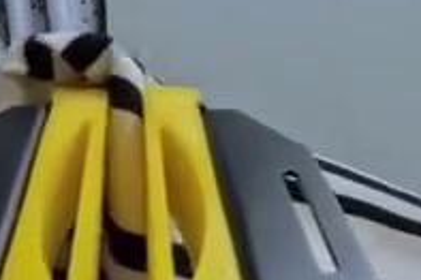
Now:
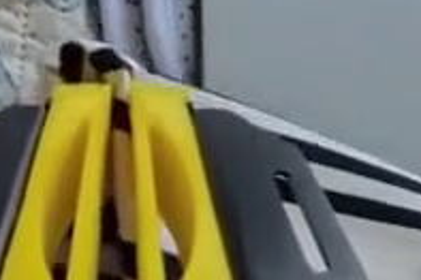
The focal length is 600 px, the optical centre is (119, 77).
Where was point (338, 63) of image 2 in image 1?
[245, 60]
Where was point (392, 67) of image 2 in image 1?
[300, 62]
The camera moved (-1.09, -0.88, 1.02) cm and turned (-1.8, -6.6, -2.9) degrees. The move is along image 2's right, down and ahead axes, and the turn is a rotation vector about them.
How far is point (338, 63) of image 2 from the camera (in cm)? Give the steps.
In image 1: (245, 60)
Lens distortion: too large to triangulate
Depth by eye ≈ 35.6 cm
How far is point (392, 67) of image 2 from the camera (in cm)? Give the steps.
In image 1: (300, 62)
Lens distortion: too large to triangulate
Depth by eye ≈ 39.4 cm
